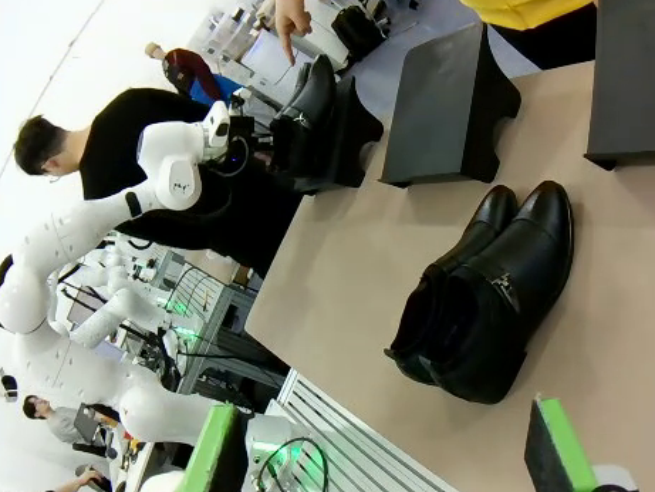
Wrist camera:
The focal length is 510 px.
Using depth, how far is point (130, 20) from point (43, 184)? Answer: ~190.2 cm
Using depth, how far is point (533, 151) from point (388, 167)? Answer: ~26.3 cm
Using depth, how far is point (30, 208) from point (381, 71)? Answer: ~372.0 cm
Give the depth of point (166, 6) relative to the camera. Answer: ~492.5 cm
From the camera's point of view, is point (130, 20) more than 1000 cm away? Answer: no
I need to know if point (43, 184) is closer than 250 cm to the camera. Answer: no
